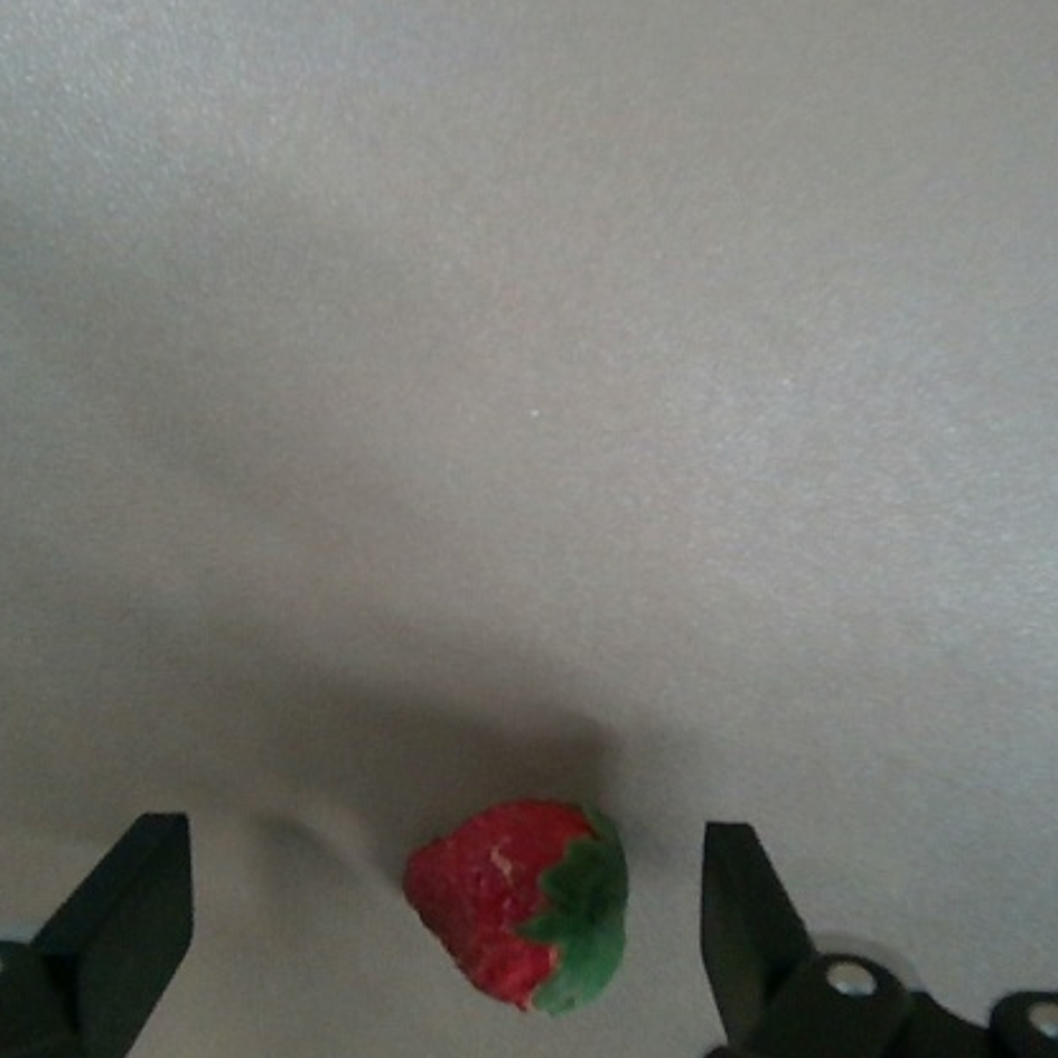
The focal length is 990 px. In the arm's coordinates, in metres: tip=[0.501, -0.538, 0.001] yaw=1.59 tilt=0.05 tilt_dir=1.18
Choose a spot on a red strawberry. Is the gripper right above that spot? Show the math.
Red strawberry: at (520, 891)
Spot straight below the gripper: (447, 887)
Gap right in the image ≈ 0.011 m
Gap up in the image ≈ 0.010 m
Image right, in the arm's axes = (cos(yaw), sin(yaw)) = (cos(1.59), sin(1.59)) = (-0.019, 1.000)
Image up, in the arm's axes = (-sin(yaw), cos(yaw)) = (-1.000, -0.019)
Move = gap right × image right + gap up × image up = 0.011 × (-0.019, 1.000) + 0.010 × (-1.000, -0.019) = (-0.010, 0.011) m
Target = tip + move = (0.501, -0.538) + (-0.010, 0.011) = (0.491, -0.527) m
Length of the move = √((-0.010)² + 0.011²) = 0.015 m
Lined up (within 0.02 m)? 0.015 < 0.02, so yes
